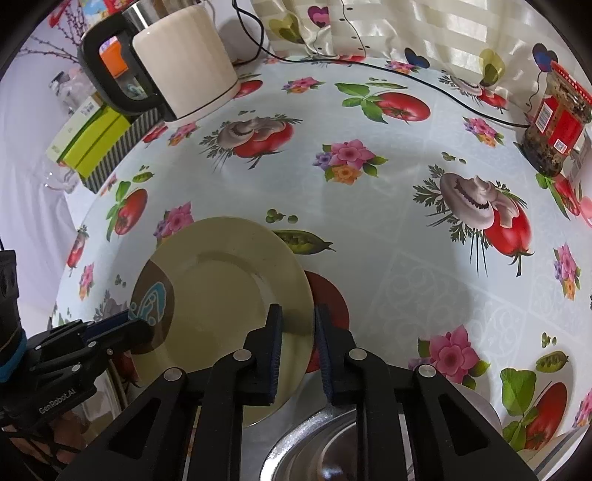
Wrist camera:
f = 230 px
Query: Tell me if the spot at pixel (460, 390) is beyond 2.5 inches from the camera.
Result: yes
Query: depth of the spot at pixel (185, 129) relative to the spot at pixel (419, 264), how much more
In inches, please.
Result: about 5.5 inches
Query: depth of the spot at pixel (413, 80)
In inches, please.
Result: about 8.7 inches
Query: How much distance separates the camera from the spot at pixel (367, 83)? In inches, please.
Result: about 9.1 inches
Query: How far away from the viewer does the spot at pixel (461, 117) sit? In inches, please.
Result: about 7.0 inches
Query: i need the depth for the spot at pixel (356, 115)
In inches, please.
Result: about 8.0 inches
